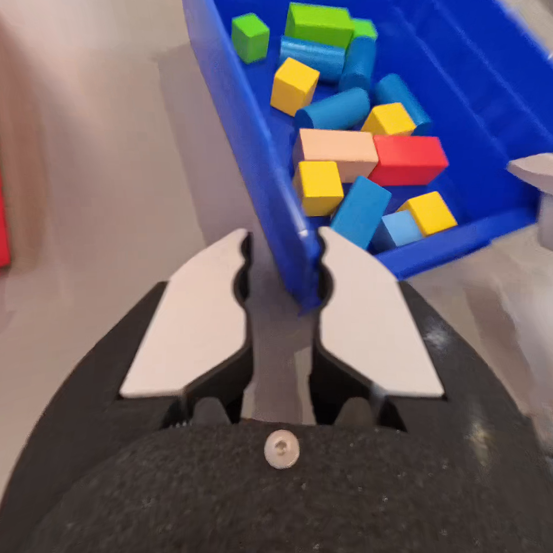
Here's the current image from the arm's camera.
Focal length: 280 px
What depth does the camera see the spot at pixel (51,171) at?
7.8 inches.
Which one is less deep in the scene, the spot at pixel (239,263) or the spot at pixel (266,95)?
The spot at pixel (239,263).
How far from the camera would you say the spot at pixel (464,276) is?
9.3 inches.
